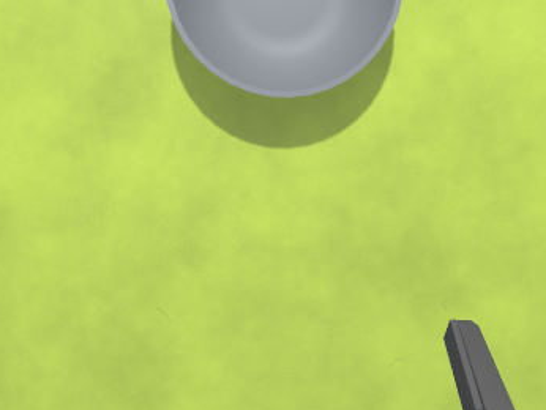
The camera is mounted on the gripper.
How far would the fingers have to move in a straight line to touch the surface at column 221, row 402?
about 24.2 centimeters
